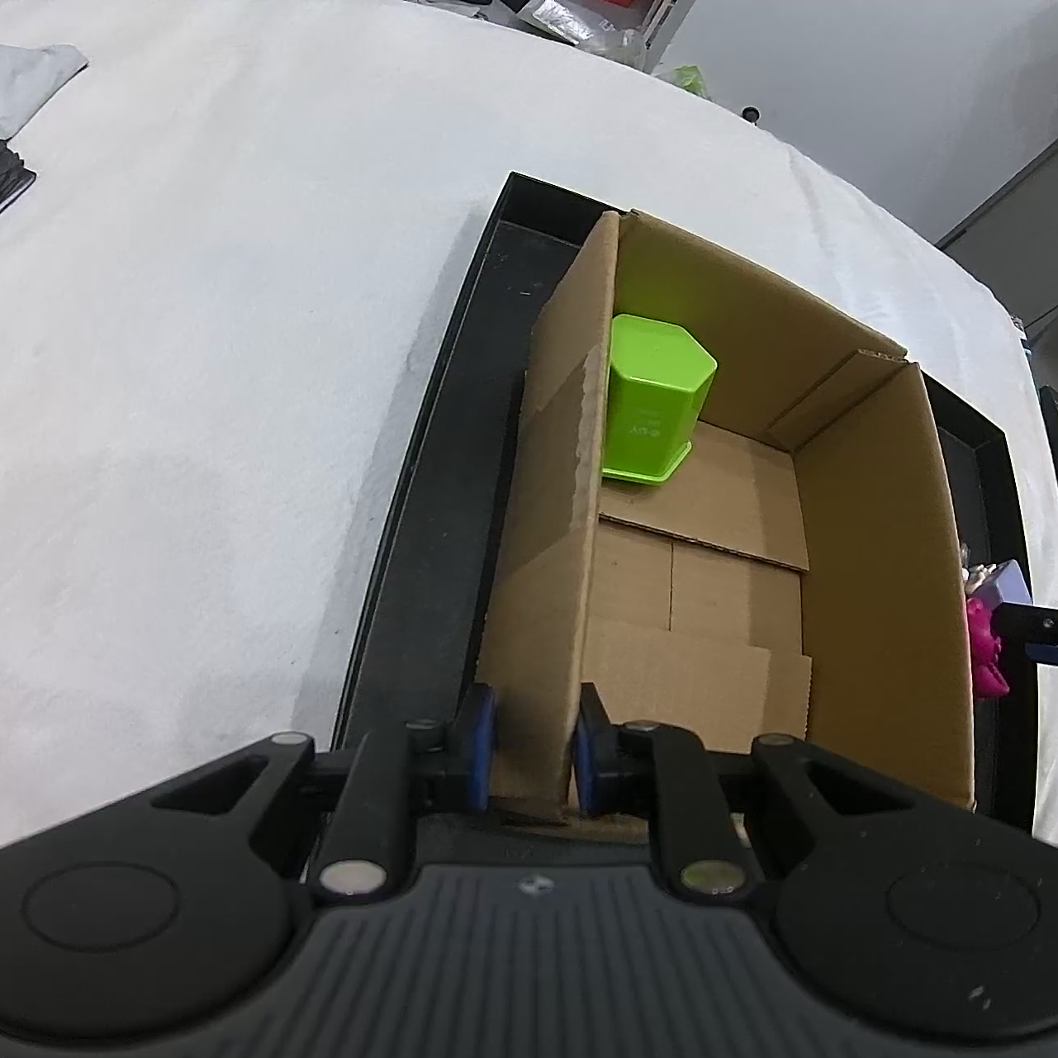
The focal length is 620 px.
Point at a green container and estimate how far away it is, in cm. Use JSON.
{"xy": [661, 374], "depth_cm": 20.7}
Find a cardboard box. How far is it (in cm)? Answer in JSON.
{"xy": [785, 586], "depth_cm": 26.2}
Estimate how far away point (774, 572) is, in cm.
26.3
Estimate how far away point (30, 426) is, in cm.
19.8
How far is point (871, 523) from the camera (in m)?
0.231
